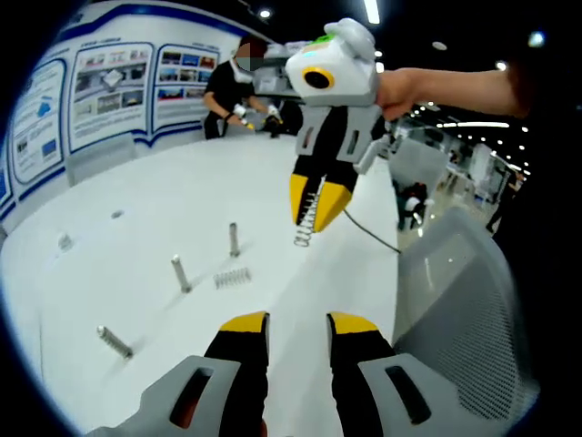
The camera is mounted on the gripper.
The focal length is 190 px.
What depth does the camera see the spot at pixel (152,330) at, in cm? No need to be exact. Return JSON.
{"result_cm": 16}
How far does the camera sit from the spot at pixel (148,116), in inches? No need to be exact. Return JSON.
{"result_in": 56}
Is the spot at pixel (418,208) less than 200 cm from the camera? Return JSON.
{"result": true}
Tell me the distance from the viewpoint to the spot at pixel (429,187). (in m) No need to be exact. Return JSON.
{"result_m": 0.98}
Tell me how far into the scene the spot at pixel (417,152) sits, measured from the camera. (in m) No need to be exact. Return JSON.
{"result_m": 1.08}
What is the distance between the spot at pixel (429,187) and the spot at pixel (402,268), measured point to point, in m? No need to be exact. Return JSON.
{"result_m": 0.96}
